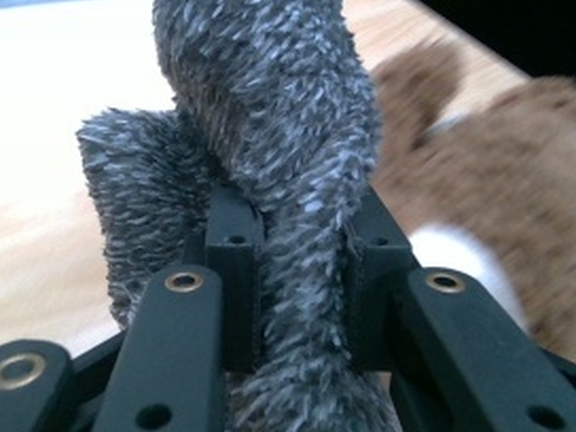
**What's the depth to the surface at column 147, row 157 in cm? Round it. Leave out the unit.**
12

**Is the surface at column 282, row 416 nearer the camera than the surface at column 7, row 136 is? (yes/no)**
Yes.

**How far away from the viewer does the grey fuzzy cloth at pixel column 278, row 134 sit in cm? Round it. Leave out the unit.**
10

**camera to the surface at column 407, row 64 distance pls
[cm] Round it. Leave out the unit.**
23

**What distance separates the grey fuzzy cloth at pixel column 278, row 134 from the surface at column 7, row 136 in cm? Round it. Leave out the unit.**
26

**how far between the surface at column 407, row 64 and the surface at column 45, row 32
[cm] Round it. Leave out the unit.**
30

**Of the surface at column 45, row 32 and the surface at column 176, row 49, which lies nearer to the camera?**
surface at column 176, row 49

